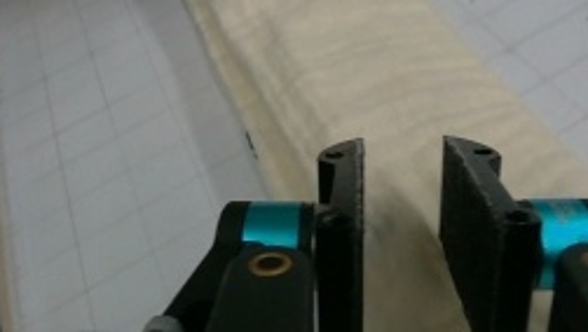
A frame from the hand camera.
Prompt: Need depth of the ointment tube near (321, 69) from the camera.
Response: No ointment tube in view, so I can't say.

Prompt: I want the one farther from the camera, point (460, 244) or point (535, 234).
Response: My answer is point (460, 244).

